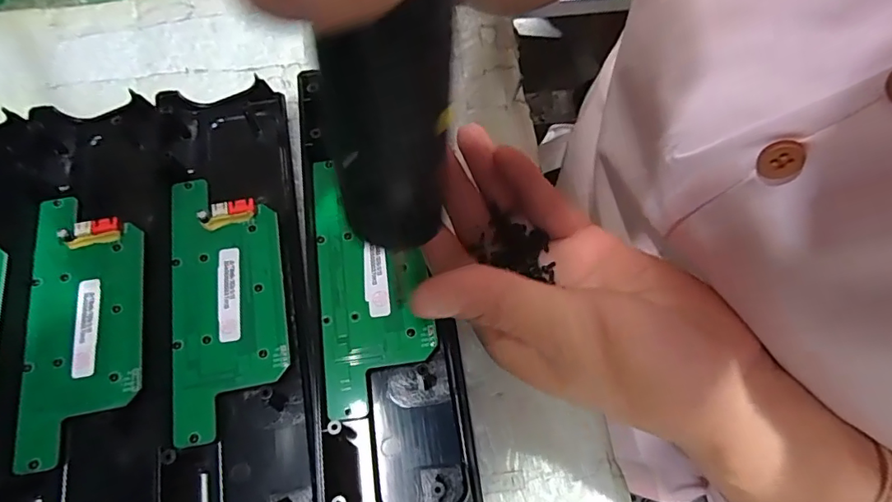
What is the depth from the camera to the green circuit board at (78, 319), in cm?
23.8
